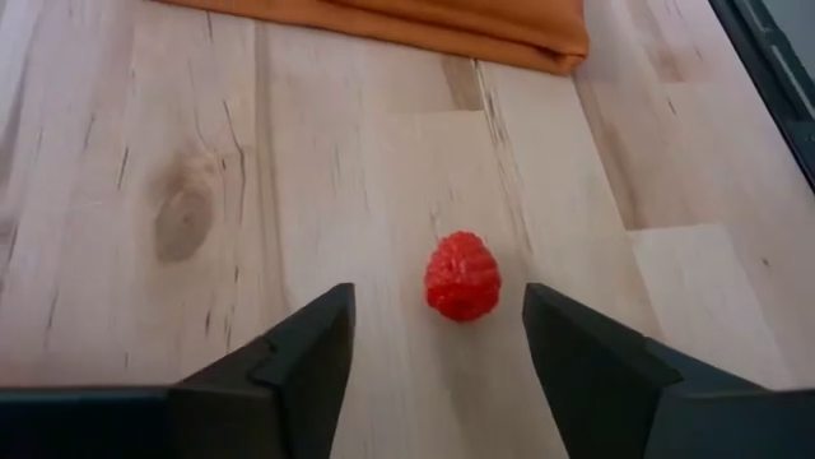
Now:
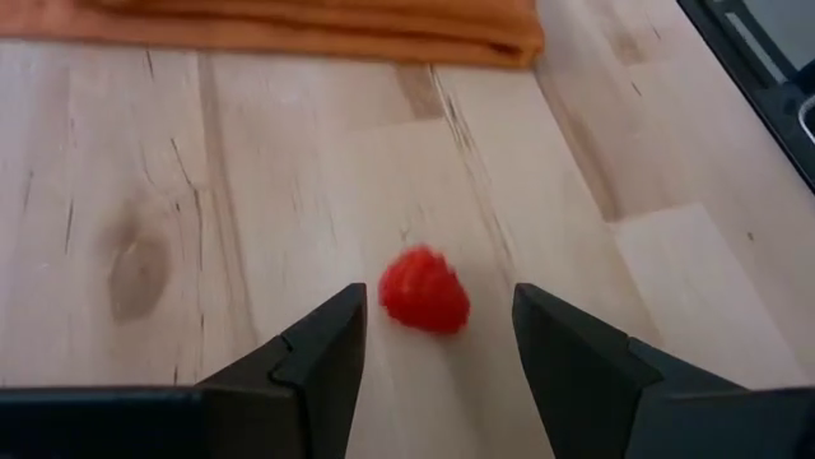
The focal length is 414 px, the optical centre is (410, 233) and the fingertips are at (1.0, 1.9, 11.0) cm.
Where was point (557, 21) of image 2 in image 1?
[601, 29]
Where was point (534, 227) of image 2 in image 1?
[557, 227]
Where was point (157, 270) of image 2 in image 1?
[200, 220]
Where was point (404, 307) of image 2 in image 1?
[434, 290]
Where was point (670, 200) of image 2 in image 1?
[691, 218]
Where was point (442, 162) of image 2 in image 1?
[476, 153]
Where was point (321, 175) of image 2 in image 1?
[360, 151]
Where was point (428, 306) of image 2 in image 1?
[458, 291]
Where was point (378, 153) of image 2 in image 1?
[417, 137]
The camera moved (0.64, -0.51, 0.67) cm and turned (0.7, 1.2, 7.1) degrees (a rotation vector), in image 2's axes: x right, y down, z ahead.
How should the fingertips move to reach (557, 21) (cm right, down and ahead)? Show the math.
Match in image 1: (601, 29)
Lens distortion: small
With the camera's turn undone = (601, 29) rotated by (-0.7, -1.2, -7.1) degrees = (564, 16)
Parallax in x = 564 - 557 = 7 px, too small to triangulate
Depth ~ 18.9 cm
Right of the camera ~ 6.8 cm
Down from the camera ~ -9.8 cm
Offset = (right, down, depth) - fingertips = (6.8, -9.8, 18.9) - (1.0, 1.9, 11.0) = (5.8, -11.7, 7.9) cm
Would the fingertips close on that exact spot? no
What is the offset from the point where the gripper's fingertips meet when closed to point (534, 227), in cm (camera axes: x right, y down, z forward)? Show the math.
Match in image 1: (557, 227)
Lens distortion: small
With the camera's turn undone = (557, 227) rotated by (-0.7, -1.2, -7.1) degrees = (546, 215)
Parallax in x = 546 - 534 = 12 px
Pixels from centre = 546 - 410 = 136 px
Depth = (focal length * move right - pixels from centre * move ahead) / parallax = (414 * 0.64 - 136 * 0.67) / 12 = (264.96 - 91.12) / 12 = 173.84 / 12 = 14.5 cm
Right of the camera = (x - centre x) * depth / focal length = (534 - 410) * 14.5 / 414 = 4.3 cm
Down from the camera = (y - centre y) * depth / focal length = (227 - 233) * 14.5 / 414 = -0.2 cm
Offset = (right, down, depth) - fingertips = (4.3, -0.2, 14.5) - (1.0, 1.9, 11.0) = (3.3, -2.1, 3.5) cm
Would the fingertips close on that exact spot? no
